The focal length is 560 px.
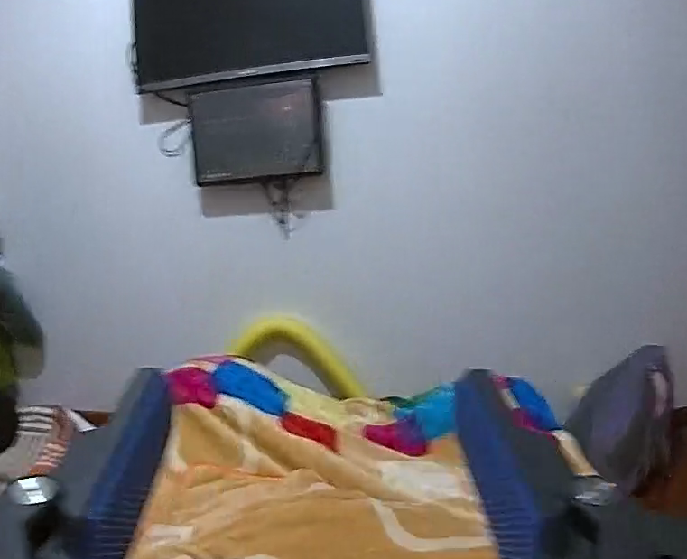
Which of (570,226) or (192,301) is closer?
(570,226)

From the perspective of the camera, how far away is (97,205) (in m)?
1.70

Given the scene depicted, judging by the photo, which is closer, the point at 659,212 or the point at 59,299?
the point at 659,212

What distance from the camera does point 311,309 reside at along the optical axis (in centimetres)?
170.1

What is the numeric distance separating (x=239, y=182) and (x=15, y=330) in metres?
0.98

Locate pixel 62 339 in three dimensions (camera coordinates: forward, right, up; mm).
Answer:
(1800, -990, -224)

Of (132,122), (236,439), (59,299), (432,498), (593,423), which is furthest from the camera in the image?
(59,299)

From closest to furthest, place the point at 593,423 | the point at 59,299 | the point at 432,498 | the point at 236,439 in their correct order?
the point at 432,498
the point at 236,439
the point at 593,423
the point at 59,299

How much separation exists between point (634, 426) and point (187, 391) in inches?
46.71

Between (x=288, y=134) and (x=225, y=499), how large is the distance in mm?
1099

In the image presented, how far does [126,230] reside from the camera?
170.5cm

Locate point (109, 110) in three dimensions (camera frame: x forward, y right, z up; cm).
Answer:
(163.7, -75.4, 54.2)

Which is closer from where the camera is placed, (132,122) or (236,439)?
(236,439)

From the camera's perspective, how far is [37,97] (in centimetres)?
164.8

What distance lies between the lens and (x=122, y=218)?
5.571ft

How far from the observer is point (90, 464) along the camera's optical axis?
0.08m

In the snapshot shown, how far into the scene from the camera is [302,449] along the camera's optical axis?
31.69 inches

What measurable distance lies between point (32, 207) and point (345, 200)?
1087mm

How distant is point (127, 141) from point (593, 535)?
1798mm

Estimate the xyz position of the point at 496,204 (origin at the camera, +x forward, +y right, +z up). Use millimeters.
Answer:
(1593, 453, 216)

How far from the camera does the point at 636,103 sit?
149.4 cm

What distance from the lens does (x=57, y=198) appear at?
5.594ft

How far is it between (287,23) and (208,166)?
0.48m
